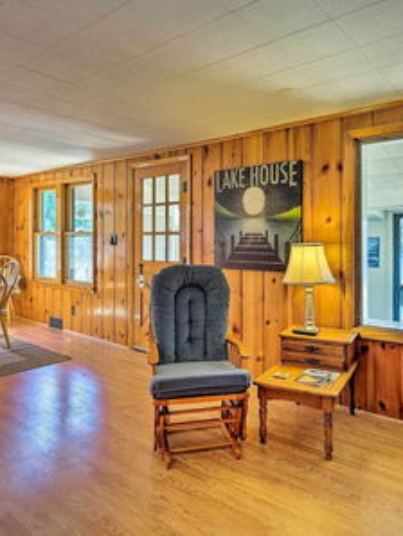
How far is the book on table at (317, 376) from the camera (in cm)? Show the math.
Edges: (299, 375), (336, 380)
True span ≈ 24.5 cm
Span in pixels = √((336 - 299)² + (380 - 375)²) = 37 px
Focal length ≈ 390 px
Depth = focal length · true span / span in pixels = 390 · 24.5 / 37 = 258.2 cm
